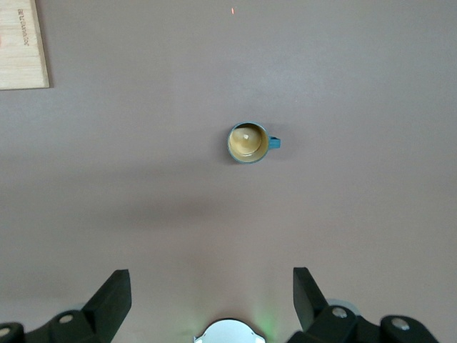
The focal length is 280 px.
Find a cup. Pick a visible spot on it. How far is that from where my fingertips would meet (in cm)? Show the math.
Where the fingertips would meet: pixel (212, 273), depth: about 16.4 cm
Cup: pixel (250, 142), depth: about 61.8 cm
Forward = object depth - fingertip depth = 61.8 - 16.4 = 45.4 cm
Right of the fingertips: about 5.5 cm
Down from the fingertips: about -12.7 cm
Total distance = sqrt(forward^2 + right^2 + down^2) = sqrt(45.4^2 + 5.5^2 + (-12.7)^2) = 47.5 cm
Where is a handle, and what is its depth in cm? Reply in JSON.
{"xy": [275, 142], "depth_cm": 59.5}
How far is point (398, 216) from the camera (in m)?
0.652
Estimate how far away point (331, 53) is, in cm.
58.3
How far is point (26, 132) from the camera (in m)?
0.635
